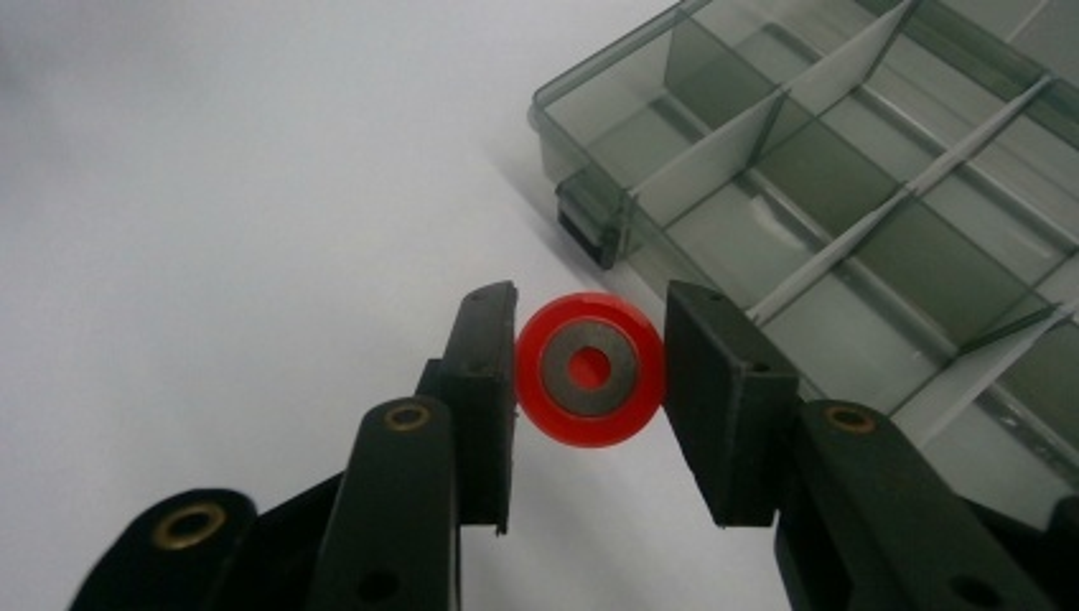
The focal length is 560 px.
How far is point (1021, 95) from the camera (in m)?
0.165
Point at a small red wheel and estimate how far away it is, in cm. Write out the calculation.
Pixel: (589, 347)
Endpoints: (590, 294), (590, 446)
Apparent size = 446 - 294 = 152 px
Real size: about 2.5 cm
Depth = focal length * real size / apparent size = 560 * 2.5 / 152 = 9.2 cm
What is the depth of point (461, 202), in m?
0.214
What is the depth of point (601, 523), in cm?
16.8
